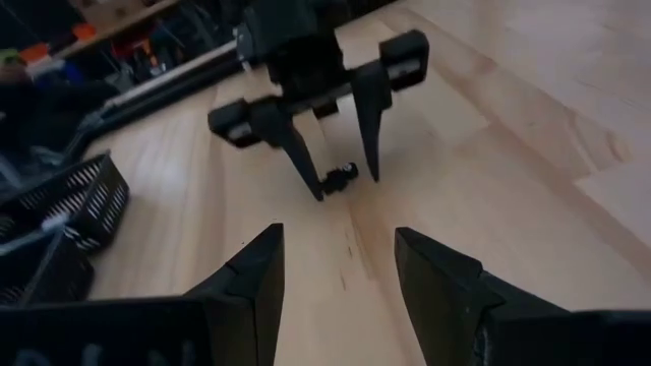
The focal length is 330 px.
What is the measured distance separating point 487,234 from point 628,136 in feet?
0.380

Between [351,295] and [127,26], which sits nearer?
[351,295]

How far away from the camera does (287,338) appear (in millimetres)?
199

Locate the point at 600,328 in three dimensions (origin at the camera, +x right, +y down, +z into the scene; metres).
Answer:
(0.034, 0.018, 0.040)

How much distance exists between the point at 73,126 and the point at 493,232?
187.2 centimetres

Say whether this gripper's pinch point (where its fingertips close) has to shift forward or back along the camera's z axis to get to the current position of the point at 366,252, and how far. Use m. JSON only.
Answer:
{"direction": "forward", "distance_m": 0.111}

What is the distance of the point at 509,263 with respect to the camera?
0.600ft

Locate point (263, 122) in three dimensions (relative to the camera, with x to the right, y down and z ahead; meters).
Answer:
(-0.048, -0.048, 0.250)

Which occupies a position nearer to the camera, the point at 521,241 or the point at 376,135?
the point at 521,241

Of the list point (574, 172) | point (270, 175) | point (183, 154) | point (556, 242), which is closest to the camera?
point (556, 242)

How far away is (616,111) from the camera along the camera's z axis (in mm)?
228

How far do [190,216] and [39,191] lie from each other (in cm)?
21.7

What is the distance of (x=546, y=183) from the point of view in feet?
0.686

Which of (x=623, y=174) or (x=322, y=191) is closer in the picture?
(x=623, y=174)

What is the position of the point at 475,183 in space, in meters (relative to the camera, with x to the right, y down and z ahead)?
(0.103, -0.002, 0.228)

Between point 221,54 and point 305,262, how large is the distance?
49.0 centimetres

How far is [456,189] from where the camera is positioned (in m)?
0.231

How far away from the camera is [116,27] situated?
6.840 feet

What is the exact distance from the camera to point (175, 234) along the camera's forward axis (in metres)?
0.307

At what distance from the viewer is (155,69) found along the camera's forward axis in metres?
2.063

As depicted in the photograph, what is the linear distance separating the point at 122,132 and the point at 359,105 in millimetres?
464

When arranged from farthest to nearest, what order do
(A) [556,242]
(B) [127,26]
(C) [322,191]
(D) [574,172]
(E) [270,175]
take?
(B) [127,26], (E) [270,175], (C) [322,191], (D) [574,172], (A) [556,242]

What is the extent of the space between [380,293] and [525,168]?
0.427 ft

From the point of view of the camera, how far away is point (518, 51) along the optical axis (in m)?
0.315

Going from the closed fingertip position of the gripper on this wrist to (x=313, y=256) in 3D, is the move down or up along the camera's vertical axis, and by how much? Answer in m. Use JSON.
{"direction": "down", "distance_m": 0.031}

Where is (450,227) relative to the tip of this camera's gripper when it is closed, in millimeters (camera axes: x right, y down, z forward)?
(69, 7, 102)

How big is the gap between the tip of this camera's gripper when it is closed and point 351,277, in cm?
11.0
